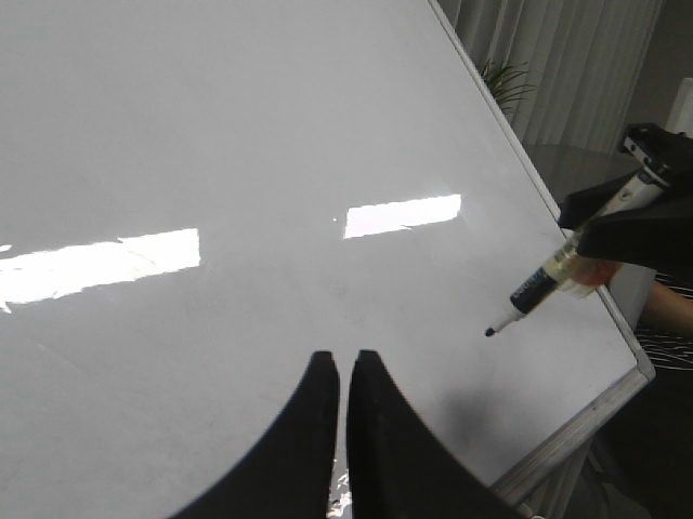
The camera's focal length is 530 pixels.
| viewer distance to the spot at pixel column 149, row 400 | 0.25 metres |
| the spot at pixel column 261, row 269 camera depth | 0.32 metres |
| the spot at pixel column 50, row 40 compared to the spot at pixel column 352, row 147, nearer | the spot at pixel column 50, row 40 |
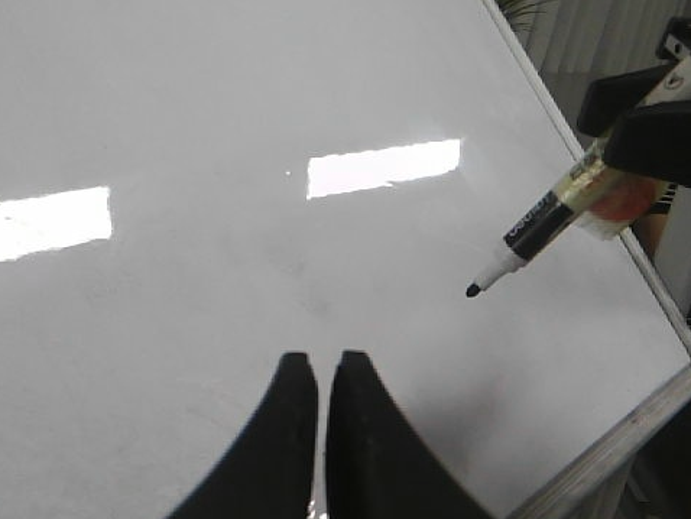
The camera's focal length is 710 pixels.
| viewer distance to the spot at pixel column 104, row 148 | 0.31 metres |
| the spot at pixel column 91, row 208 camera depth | 0.30 metres |
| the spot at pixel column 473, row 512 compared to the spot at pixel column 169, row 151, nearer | the spot at pixel column 473, row 512 |
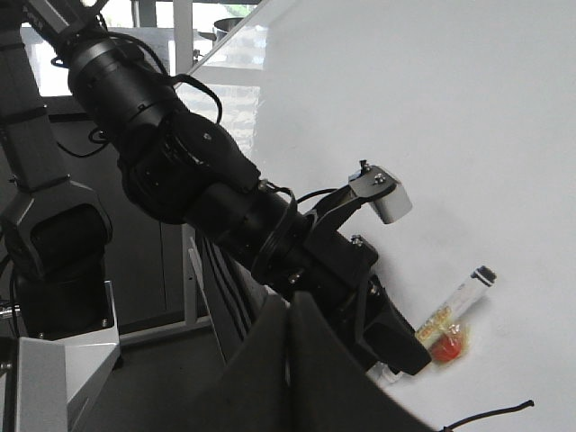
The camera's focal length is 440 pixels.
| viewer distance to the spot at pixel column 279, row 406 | 0.07 metres |
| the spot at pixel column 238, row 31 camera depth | 0.88 metres |
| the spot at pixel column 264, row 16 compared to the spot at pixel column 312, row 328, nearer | the spot at pixel column 312, row 328 |
